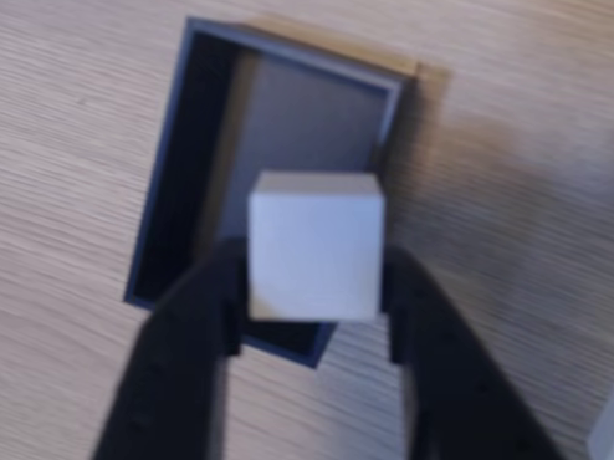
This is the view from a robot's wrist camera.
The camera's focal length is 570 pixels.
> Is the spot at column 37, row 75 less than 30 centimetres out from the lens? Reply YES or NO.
YES.
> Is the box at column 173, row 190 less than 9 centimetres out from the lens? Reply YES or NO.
NO.
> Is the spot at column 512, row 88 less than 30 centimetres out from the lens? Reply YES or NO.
YES.
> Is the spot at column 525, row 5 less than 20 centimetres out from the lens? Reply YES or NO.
YES.
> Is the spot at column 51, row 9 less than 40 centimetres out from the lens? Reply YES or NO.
YES.
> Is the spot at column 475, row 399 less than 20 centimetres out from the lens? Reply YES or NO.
YES.
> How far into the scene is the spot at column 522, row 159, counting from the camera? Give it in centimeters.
15.3
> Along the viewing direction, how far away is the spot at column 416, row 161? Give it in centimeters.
15.9
